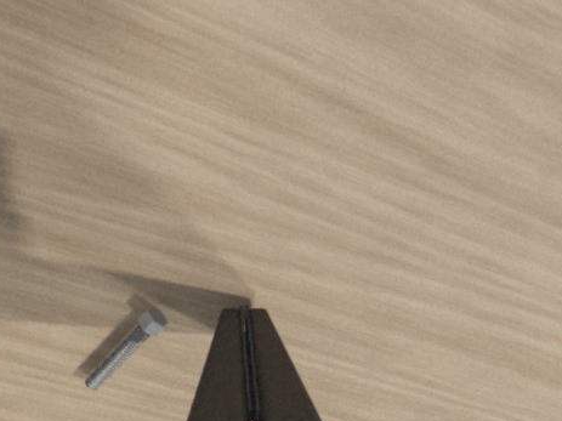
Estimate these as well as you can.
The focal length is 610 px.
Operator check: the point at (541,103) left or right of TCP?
right
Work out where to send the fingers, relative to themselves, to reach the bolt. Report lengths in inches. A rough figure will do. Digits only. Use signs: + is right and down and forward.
-1, 0, 0
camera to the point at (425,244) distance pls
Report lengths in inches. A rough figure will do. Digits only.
6
